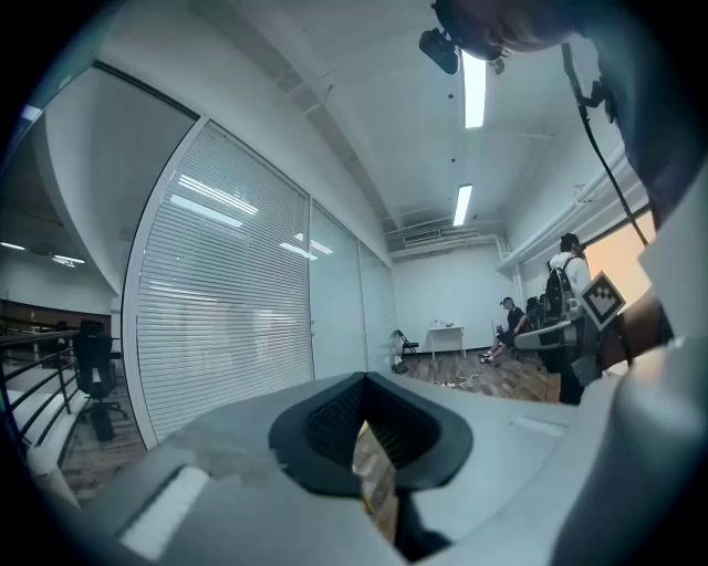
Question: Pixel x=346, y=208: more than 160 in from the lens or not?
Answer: no

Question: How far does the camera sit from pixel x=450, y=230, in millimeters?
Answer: 4146 mm

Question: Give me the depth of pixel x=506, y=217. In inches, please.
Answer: 137.0 in

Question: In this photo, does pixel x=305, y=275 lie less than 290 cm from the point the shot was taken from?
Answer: yes

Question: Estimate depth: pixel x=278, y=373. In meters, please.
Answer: 1.001 m

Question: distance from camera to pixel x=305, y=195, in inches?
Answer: 62.5 in

